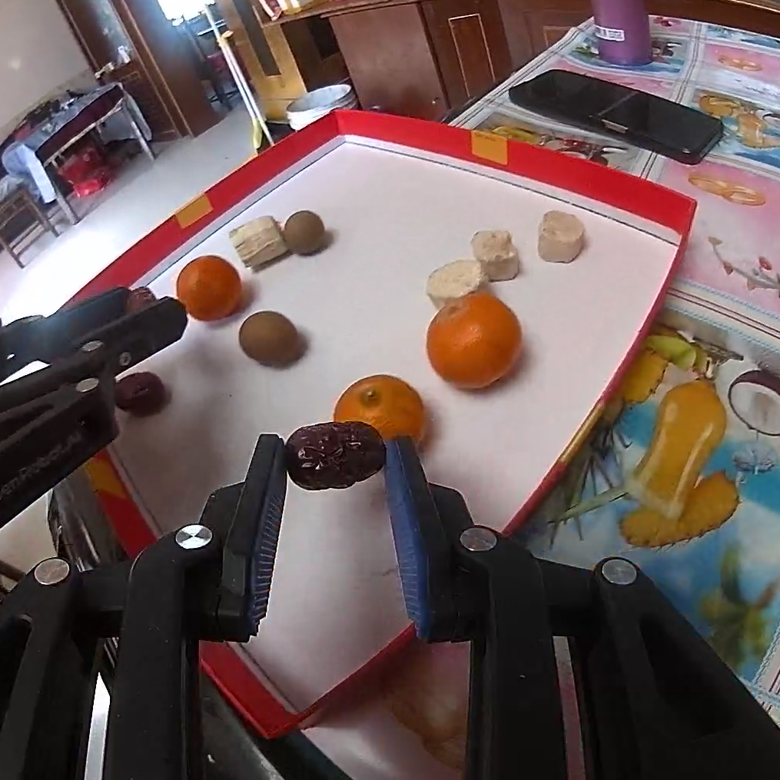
the red-rimmed white tray distance from lens ... 275 mm.
the black phone camera range ... 247 mm.
estimated width of the orange @ [476, 331] ... 35 mm.
further back: the orange @ [476, 331] or the purple bottle ... The purple bottle.
